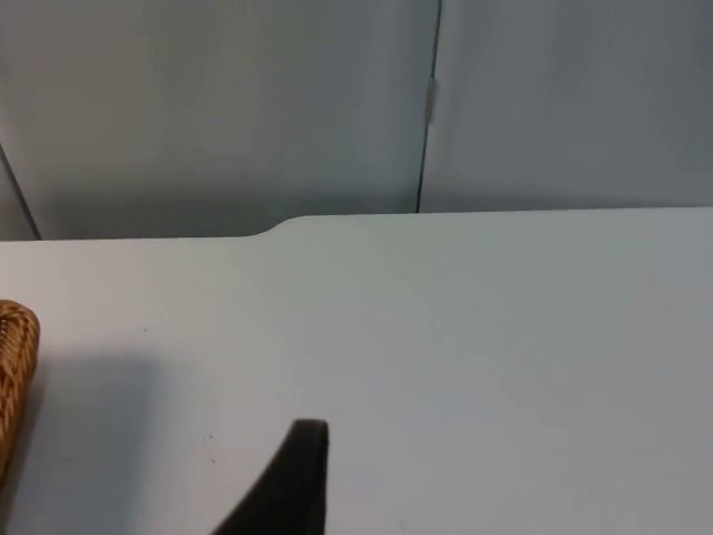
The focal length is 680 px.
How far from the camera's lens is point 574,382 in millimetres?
543

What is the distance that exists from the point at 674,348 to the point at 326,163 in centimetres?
36.4

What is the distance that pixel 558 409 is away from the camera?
524 millimetres

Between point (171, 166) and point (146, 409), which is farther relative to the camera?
point (171, 166)

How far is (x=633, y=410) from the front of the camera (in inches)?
20.61

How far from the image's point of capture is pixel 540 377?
1.791ft

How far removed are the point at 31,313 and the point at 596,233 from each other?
0.512 metres

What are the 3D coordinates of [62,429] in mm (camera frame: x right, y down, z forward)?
(-217, 106, 510)

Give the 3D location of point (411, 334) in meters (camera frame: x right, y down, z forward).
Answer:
(0.048, 0.041, 0.578)

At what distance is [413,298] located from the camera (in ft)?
2.000

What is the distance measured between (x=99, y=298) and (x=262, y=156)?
0.685 ft

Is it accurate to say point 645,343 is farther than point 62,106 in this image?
No

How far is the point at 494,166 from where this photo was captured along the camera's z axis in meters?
0.696

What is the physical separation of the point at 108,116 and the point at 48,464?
0.331 metres

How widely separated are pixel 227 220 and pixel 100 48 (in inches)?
8.34

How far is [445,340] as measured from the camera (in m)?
0.573

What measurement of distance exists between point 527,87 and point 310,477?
1.982 ft

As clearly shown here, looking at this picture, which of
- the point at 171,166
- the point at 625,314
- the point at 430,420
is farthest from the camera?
the point at 171,166

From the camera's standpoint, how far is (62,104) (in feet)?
2.102

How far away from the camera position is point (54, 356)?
55.9cm

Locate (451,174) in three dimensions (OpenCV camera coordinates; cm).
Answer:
(10.0, -11.7, 70.3)

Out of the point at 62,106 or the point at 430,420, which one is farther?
the point at 62,106

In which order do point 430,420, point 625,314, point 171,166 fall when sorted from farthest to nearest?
point 171,166
point 625,314
point 430,420
